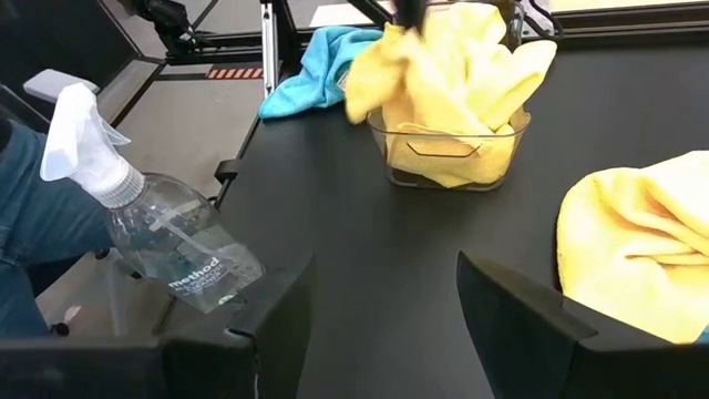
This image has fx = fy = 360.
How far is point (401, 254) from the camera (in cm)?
40.8
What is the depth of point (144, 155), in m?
1.875
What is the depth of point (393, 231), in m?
0.428
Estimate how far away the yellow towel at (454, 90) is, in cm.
38.4
